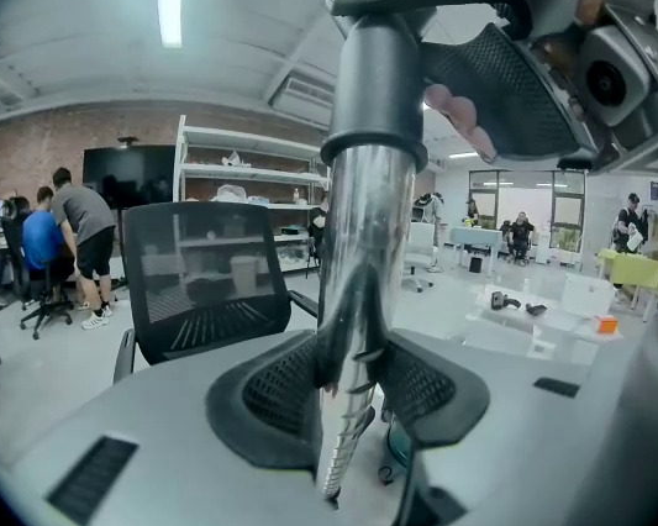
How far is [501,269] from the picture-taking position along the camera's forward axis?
3.109 m

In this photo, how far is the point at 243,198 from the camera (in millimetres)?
2209

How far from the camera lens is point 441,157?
4.680 m

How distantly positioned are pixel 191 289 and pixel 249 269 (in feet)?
0.654

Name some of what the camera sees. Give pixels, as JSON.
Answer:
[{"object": "silver vacuum wand", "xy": [361, 247]}]

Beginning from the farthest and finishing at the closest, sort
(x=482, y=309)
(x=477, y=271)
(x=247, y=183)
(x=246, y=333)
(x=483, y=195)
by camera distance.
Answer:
(x=483, y=195) > (x=477, y=271) > (x=247, y=183) > (x=482, y=309) > (x=246, y=333)

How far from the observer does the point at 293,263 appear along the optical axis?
2799 millimetres

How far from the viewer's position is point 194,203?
1.787 feet

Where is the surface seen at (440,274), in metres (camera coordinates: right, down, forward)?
(1.956, 0.245, 3.000)

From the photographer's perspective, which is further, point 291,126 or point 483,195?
point 483,195

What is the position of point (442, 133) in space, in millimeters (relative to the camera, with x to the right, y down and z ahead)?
(2652, -3007, 3314)

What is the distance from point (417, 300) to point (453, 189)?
5140mm

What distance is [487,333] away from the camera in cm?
109.2

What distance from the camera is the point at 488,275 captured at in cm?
278.7

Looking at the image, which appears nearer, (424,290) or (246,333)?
(246,333)

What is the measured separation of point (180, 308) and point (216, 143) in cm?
262.7

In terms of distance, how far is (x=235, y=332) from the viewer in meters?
0.604

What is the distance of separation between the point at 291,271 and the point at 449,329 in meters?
2.348
